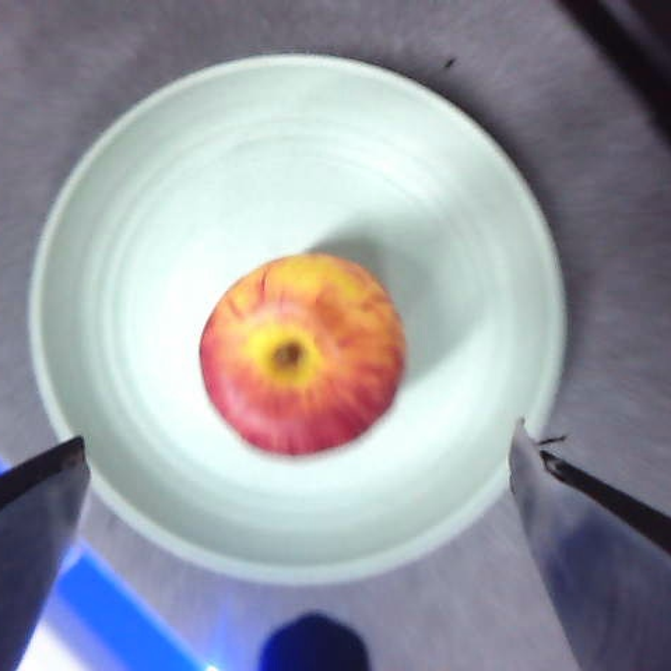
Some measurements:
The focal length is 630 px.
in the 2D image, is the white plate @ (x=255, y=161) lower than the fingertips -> No.
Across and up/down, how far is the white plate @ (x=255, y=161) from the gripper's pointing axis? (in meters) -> It's 0.019 m left and 0.046 m up.
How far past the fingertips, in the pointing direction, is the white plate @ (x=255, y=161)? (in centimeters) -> 14.0 cm or so.
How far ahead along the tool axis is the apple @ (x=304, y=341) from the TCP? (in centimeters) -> 6.6 cm or so.
